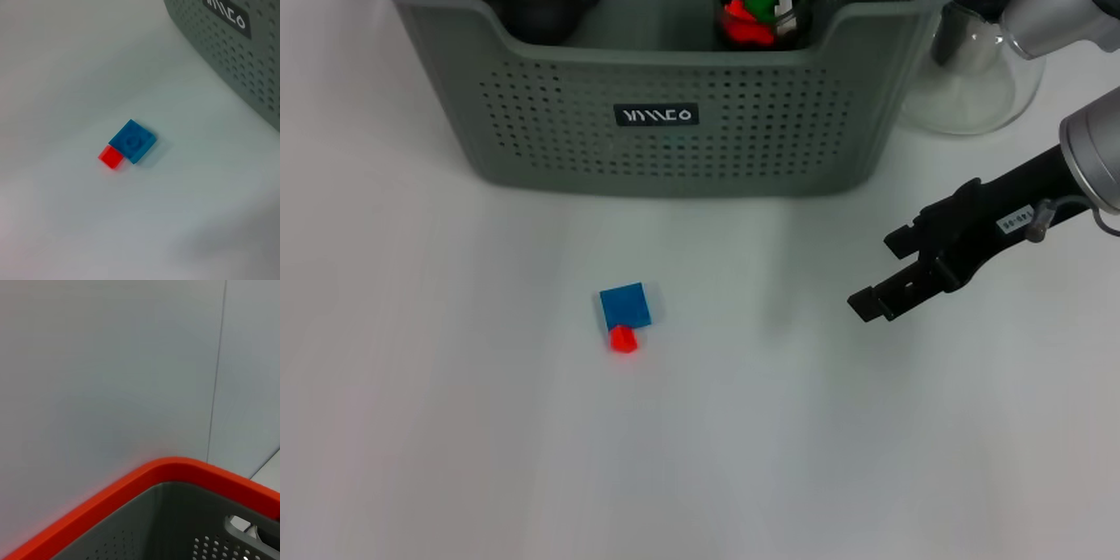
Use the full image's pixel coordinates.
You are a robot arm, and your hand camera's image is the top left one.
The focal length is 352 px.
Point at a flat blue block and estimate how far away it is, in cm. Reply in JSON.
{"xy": [132, 140], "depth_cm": 32.6}
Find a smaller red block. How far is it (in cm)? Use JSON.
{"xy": [111, 156], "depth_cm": 32.4}
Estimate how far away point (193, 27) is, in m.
0.319
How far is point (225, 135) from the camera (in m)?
0.309
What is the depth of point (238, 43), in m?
0.247
